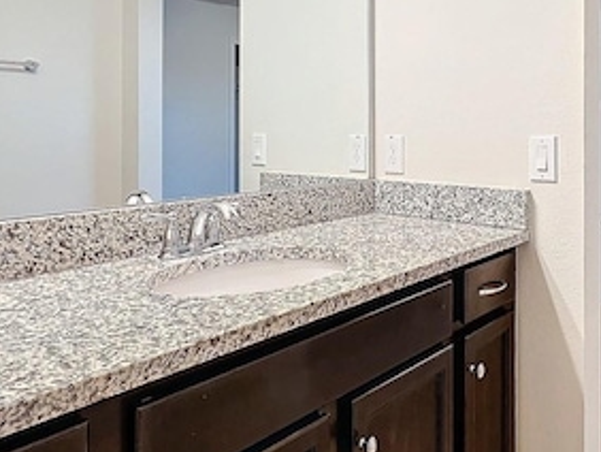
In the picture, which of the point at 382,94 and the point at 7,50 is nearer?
the point at 7,50

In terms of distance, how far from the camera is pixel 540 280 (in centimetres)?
150

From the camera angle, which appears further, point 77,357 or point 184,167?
point 184,167

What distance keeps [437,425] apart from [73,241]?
883mm

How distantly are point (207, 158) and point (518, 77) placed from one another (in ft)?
2.91

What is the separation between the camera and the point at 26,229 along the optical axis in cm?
131

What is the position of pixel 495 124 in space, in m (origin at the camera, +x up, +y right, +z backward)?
(0.29, 0.55, -1.54)

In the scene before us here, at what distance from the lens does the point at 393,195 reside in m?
1.85

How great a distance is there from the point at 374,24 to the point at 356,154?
438 mm

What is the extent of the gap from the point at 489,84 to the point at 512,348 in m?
0.74

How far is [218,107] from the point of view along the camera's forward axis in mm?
1696

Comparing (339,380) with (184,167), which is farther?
(184,167)

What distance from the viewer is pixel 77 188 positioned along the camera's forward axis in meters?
1.41

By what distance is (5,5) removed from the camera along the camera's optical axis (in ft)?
4.29

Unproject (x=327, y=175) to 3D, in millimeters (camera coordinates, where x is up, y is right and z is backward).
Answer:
(168, 97, -1865)

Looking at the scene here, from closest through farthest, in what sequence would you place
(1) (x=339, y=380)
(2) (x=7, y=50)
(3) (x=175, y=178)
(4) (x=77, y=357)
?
(4) (x=77, y=357) → (1) (x=339, y=380) → (2) (x=7, y=50) → (3) (x=175, y=178)

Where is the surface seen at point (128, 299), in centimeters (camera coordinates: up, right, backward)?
(-11, -27, -111)

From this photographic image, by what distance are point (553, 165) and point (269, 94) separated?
34.5 inches

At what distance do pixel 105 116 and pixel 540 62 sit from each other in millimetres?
1094

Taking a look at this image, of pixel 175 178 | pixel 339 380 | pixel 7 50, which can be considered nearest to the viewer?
pixel 339 380

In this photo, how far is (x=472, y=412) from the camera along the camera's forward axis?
144 centimetres

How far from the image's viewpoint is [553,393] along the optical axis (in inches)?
60.0

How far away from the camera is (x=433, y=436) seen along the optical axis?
1348mm
